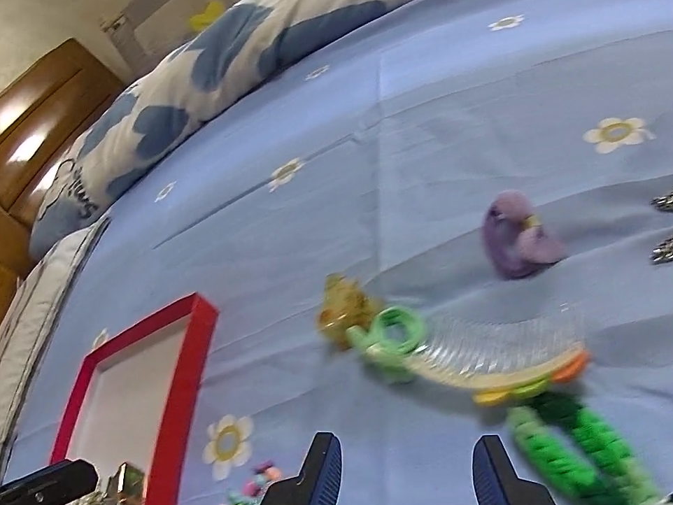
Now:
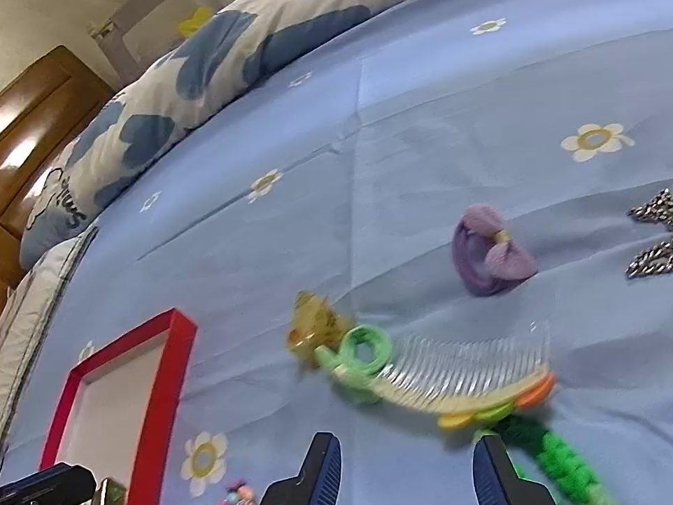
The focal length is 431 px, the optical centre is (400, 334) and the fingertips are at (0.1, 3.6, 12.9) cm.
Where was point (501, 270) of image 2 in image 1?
[531, 253]
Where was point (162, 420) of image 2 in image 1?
[183, 404]
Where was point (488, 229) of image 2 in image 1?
[518, 214]
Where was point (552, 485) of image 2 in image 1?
[587, 459]
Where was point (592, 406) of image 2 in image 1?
[624, 383]
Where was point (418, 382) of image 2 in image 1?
[451, 361]
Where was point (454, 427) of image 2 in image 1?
[490, 403]
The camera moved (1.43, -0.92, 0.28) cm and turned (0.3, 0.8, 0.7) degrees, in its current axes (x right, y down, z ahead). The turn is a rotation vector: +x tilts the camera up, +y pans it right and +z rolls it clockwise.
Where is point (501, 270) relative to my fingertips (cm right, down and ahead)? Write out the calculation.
Match in image 1: (531, 253)
Lens distortion: too large to triangulate
Depth ~ 21.6 cm
Right of the camera ~ 5.2 cm
Down from the camera ~ -3.3 cm
Offset = (right, down, depth) - fingertips = (5.2, -3.3, 21.6) - (0.1, 3.6, 12.9) = (5.1, -6.9, 8.7) cm
Would closing now pinch that exact spot? no
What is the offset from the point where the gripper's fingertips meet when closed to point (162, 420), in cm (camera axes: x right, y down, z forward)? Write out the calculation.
Match in image 1: (183, 404)
Lens distortion: too large to triangulate
Depth ~ 28.0 cm
Right of the camera ~ -17.6 cm
Down from the camera ~ 6.3 cm
Offset = (right, down, depth) - fingertips = (-17.6, 6.3, 28.0) - (0.1, 3.6, 12.9) = (-17.7, 2.7, 15.1) cm
Would closing now pinch that exact spot? no
